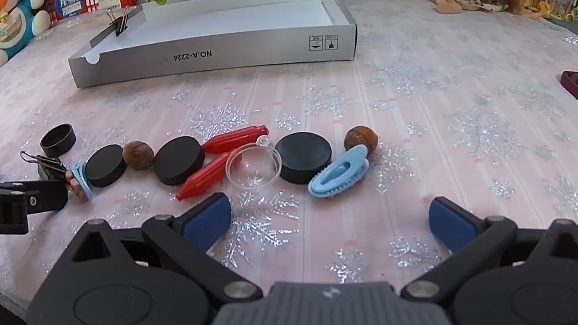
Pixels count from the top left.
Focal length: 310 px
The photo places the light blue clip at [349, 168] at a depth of 172 millimetres.
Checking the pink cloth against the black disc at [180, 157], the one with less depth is the black disc.
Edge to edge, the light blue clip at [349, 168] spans 17 millimetres.
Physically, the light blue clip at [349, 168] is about 36 millimetres in length.
